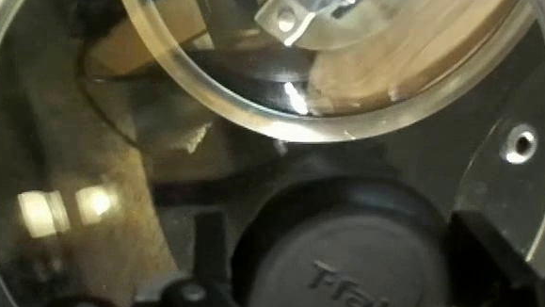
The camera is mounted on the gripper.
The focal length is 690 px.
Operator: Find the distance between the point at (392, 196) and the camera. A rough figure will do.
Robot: The point at (392, 196) sits about 16 centimetres away.
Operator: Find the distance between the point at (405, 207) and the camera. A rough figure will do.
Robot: The point at (405, 207) sits about 16 centimetres away.
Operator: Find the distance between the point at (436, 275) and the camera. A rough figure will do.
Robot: The point at (436, 275) sits about 16 centimetres away.
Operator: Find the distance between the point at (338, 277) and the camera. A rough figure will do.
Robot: The point at (338, 277) sits about 16 centimetres away.
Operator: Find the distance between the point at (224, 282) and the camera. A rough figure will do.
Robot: The point at (224, 282) sits about 13 centimetres away.
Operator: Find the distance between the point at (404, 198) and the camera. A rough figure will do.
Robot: The point at (404, 198) sits about 16 centimetres away.
